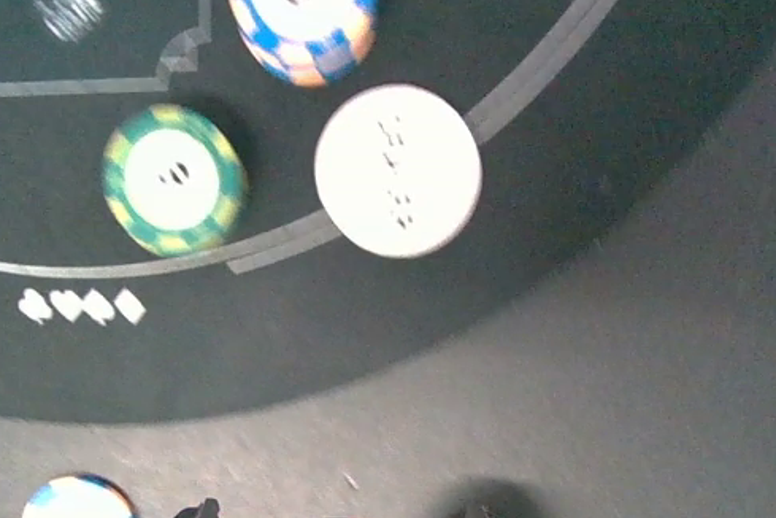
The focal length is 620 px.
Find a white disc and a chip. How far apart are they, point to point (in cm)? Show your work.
White disc: pixel (397, 158), depth ≈ 18.1 cm
Chip: pixel (175, 178), depth ≈ 17.7 cm
Gap in the image plane ≈ 6.4 cm
Depth gap = 18.1 − 17.7 = 0.4 cm
Total distance = √(gap in the image plane² + depth gap²) = √(6.4² + 0.4²) = 6.4 cm
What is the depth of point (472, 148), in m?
0.178
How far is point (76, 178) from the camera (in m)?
0.196
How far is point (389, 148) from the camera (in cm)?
18.1
